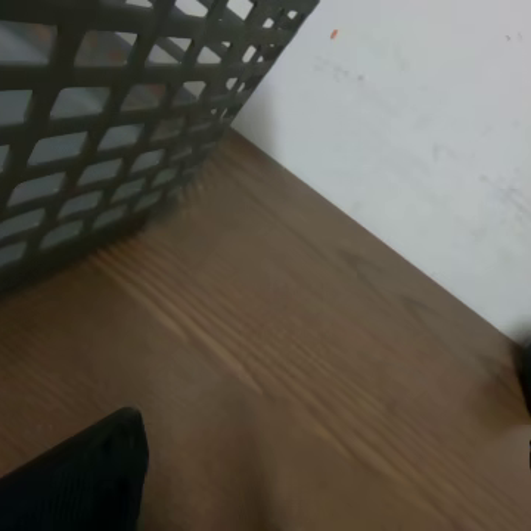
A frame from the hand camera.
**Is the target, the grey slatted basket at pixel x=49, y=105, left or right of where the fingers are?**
left

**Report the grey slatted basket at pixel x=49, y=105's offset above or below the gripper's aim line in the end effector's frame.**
up: 50mm

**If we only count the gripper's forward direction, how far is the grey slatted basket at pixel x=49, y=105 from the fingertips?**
99mm

